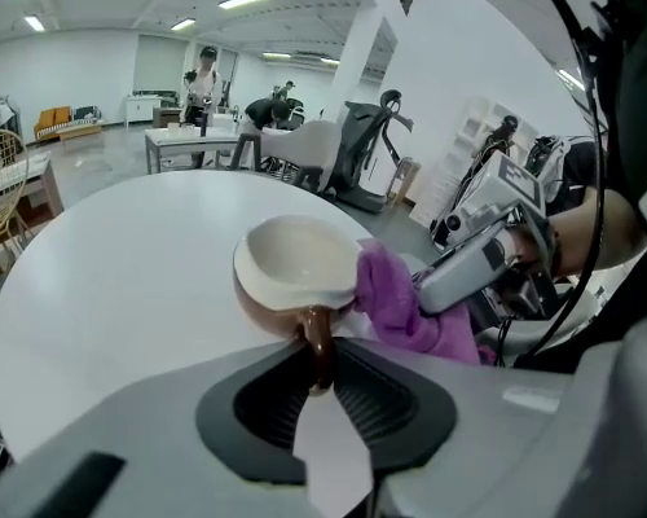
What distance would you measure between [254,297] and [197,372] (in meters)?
0.053

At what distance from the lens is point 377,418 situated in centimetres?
7.5

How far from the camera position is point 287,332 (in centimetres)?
11.1

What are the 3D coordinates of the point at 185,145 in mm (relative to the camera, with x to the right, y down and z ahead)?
(-915, -743, 992)

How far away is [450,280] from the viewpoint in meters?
0.115

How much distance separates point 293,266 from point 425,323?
0.327 feet

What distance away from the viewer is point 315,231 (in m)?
0.138

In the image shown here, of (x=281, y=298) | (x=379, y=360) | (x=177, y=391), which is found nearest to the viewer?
(x=177, y=391)

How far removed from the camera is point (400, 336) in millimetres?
123

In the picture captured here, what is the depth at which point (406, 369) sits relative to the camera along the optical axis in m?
0.072

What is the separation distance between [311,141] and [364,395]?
1107 mm

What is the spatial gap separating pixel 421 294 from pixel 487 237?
64 millimetres

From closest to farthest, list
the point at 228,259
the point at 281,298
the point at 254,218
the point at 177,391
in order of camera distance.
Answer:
the point at 177,391 < the point at 281,298 < the point at 228,259 < the point at 254,218

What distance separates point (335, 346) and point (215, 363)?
0.060 meters

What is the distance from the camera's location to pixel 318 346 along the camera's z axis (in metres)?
0.102

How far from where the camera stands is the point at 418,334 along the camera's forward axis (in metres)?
0.120

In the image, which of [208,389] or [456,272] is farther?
[456,272]

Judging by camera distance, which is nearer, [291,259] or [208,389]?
[208,389]

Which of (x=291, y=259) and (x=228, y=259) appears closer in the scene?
(x=291, y=259)

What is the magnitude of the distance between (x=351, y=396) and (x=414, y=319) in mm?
64

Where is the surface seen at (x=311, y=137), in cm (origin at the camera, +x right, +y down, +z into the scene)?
(-6.2, -65.3, 93.3)

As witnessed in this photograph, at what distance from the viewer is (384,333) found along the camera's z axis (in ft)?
0.413

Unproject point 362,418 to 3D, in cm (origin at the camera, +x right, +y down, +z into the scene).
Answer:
(2.1, 8.3, 8.5)
